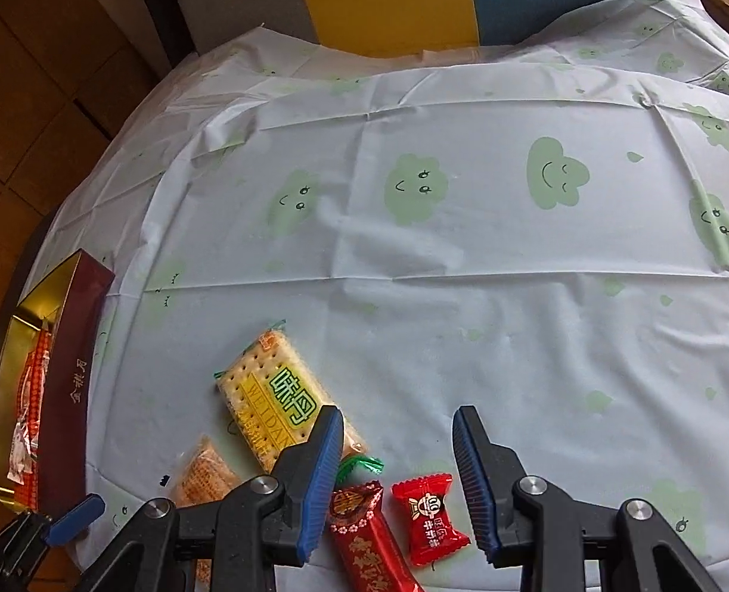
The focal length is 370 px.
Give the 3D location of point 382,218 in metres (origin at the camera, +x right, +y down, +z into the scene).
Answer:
(0.011, -0.052, 0.241)

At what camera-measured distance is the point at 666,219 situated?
0.17m

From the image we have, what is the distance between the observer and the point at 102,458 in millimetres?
230

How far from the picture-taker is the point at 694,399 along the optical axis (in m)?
0.13

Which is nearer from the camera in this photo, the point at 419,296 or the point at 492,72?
the point at 419,296

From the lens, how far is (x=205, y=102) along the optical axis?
18.94 inches

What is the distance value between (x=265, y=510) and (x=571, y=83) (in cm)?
36.4

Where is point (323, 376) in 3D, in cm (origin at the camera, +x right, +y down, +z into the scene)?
(-2.4, 4.5, 20.3)

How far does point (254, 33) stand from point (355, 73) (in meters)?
0.28

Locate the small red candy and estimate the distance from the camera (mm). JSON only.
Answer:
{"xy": [428, 519], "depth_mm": 137}

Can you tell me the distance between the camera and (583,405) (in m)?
0.15

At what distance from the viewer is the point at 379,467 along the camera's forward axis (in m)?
0.16

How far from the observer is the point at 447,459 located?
0.528 feet

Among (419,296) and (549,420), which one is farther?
(419,296)

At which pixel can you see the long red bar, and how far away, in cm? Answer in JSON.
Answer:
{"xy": [382, 563], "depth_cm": 13.0}

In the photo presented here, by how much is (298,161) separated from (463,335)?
0.21 metres

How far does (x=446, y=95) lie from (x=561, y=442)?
0.28 meters

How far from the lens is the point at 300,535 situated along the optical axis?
0.207 ft

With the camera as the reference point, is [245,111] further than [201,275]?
Yes
